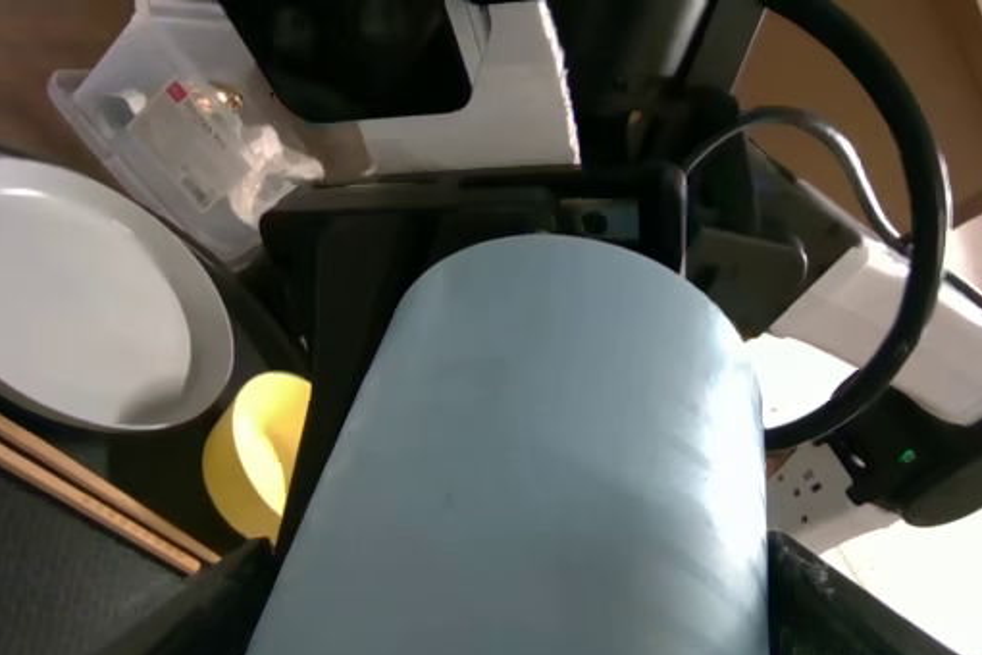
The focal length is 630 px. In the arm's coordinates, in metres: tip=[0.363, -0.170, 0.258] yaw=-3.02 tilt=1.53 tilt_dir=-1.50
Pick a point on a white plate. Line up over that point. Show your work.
White plate: at (49, 289)
Going straight down, the gripper lands at: (515, 569)
Offset right in the image ≈ -0.110 m
Offset up in the image ≈ 0.266 m
Image right, in the arm's axes = (cos(yaw), sin(yaw)) = (cos(-3.02), sin(-3.02)) = (-0.993, -0.121)
Image up, in the arm's axes = (-sin(yaw), cos(yaw)) = (0.121, -0.993)
Move = offset right × image right + offset up × image up = -0.110 × (-0.993, -0.121) + 0.266 × (0.121, -0.993) = (0.141, -0.251) m
Goal = tip + move = (0.363, -0.170) + (0.141, -0.251) = (0.504, -0.421) m
Length of the move = √(0.141² + (-0.251)²) = 0.288 m
Lined up already (within 0.02 m)? 0.288 ≥ 0.02, so no
